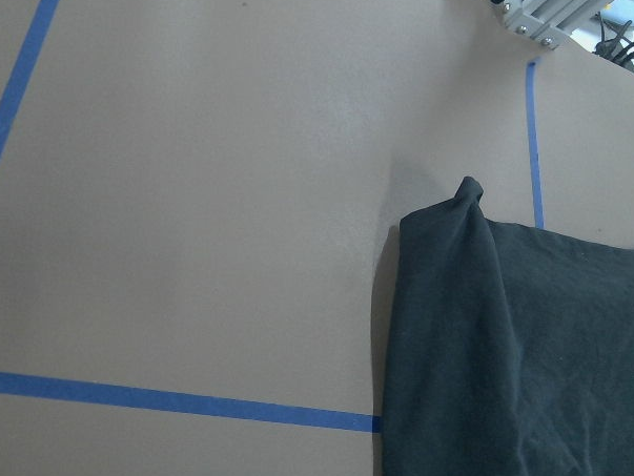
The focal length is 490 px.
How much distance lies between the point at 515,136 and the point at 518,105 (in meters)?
0.036

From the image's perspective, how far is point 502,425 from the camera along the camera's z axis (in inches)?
12.31

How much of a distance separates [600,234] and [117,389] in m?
0.420

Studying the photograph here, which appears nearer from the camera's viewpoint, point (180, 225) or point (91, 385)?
point (91, 385)

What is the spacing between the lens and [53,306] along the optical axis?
0.843 ft

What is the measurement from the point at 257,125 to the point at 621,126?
402 mm

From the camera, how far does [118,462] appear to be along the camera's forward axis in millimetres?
247

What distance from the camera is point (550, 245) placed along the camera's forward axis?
41.0cm

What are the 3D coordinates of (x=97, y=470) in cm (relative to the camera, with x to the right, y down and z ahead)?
(-11.0, 11.6, 24.2)

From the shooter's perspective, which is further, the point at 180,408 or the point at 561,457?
the point at 561,457

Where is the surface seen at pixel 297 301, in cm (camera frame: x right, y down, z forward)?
(-1.3, 4.0, 31.1)

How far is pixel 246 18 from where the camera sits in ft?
1.196

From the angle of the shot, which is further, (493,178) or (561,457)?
(493,178)

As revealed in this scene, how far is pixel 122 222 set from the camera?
284 millimetres

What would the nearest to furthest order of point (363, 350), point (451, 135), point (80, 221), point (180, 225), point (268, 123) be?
point (80, 221)
point (180, 225)
point (363, 350)
point (268, 123)
point (451, 135)

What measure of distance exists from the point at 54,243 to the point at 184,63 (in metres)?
0.149

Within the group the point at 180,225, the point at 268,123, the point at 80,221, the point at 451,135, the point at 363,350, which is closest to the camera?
the point at 80,221

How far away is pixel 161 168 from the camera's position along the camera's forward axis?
0.303 meters

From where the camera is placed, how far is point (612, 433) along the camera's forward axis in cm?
37.3

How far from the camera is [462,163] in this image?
1.333 feet

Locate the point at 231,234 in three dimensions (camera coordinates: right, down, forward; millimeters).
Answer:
(-54, -2, 308)

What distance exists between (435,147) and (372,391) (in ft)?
0.663

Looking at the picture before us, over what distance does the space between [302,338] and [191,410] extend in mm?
77
